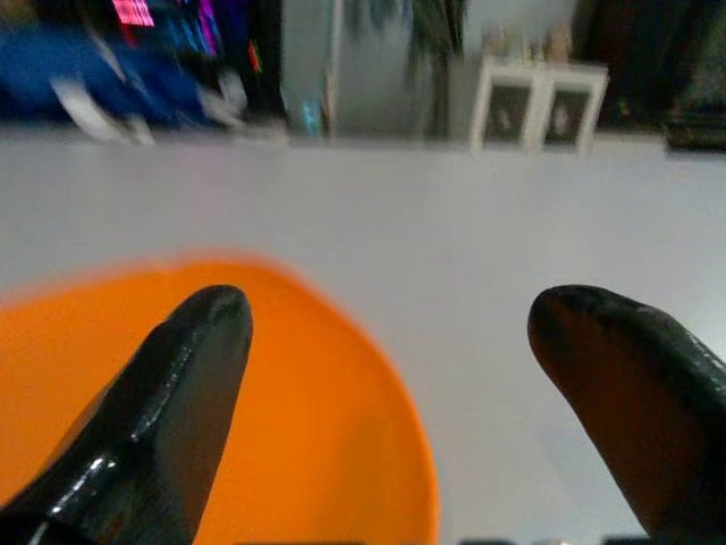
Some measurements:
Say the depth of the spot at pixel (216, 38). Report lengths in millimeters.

The camera is 1064 mm from the spot at pixel (216, 38).

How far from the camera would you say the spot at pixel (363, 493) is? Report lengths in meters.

Depth: 0.136 m.

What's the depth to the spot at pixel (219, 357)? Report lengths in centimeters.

8.1 cm, roughly.

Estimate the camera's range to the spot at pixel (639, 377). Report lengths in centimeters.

Around 7.1 cm.

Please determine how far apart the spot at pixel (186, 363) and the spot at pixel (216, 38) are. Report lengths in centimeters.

119.2 cm or so.

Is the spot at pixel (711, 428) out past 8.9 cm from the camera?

No.

